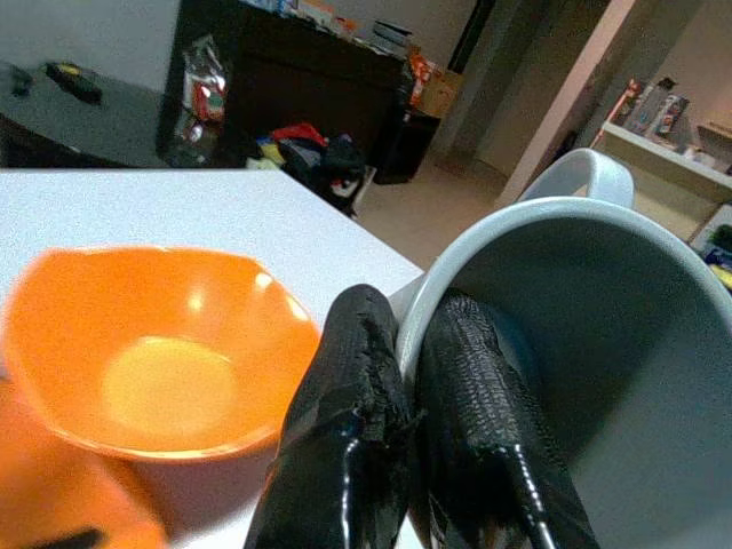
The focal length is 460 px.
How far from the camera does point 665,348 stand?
92 mm

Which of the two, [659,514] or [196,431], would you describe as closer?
[659,514]

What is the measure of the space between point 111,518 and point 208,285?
173 mm

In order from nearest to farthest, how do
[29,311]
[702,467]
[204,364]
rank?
1. [702,467]
2. [29,311]
3. [204,364]

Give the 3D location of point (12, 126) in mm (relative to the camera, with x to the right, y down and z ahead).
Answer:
(-803, -327, 1046)

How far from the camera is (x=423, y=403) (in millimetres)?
67

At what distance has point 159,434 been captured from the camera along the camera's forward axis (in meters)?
0.28

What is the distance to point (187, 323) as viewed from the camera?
0.34 meters

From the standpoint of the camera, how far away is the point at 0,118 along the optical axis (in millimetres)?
1047

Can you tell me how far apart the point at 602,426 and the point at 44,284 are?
0.29 metres

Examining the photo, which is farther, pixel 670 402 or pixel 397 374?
pixel 670 402

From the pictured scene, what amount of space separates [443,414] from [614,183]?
60 mm

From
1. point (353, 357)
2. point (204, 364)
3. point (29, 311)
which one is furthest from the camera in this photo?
point (204, 364)

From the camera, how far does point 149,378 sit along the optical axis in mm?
309

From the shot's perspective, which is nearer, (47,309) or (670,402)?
(670,402)

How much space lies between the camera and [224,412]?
31.1cm

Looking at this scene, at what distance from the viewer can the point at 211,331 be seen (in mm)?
350

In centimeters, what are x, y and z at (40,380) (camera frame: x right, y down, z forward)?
(-16.3, 5.5, 23.1)

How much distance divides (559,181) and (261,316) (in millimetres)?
286

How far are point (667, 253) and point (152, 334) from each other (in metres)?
0.33

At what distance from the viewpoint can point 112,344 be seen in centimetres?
30.5

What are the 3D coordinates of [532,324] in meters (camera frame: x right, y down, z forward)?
(0.043, 0.014, 0.121)
